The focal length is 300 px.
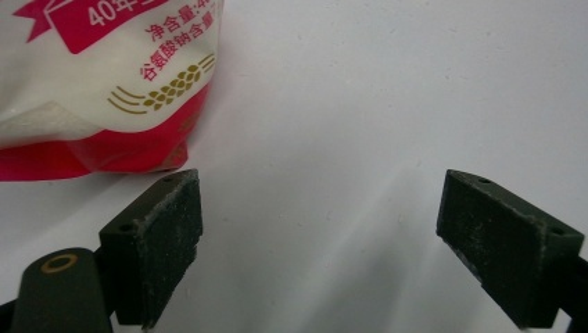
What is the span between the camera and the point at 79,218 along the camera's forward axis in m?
0.121

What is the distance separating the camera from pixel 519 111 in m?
0.156

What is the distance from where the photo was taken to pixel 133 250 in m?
0.061

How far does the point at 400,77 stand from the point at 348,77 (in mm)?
29

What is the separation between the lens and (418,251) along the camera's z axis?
0.117m

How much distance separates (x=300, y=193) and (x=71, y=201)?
95mm

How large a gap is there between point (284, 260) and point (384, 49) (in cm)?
13.5

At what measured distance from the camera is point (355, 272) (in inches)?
4.44

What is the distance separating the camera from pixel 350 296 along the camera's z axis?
0.109 m

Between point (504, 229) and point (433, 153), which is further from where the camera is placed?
point (433, 153)

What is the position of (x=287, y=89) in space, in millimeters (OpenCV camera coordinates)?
(-3, -41, 159)

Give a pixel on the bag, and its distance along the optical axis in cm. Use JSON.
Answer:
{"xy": [104, 83], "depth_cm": 8.6}

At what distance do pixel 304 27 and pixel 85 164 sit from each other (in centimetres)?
14.5

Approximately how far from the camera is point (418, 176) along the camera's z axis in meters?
0.134

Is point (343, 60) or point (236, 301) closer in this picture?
point (236, 301)

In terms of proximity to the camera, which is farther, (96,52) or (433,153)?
(433,153)

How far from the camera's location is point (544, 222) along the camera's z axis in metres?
0.065

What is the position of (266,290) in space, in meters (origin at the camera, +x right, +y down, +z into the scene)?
(-0.010, 0.045, 0.109)
